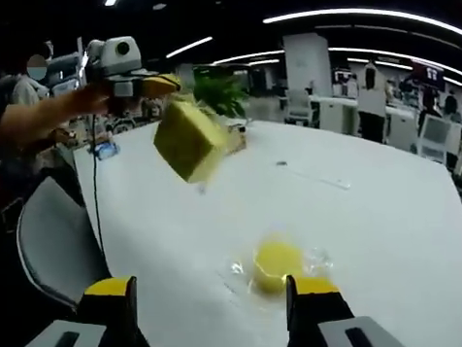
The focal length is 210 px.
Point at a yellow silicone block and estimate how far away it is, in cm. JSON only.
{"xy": [190, 140], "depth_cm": 22.2}
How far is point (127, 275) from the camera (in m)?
0.329
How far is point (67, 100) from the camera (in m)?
0.270
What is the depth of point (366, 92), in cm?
174.1
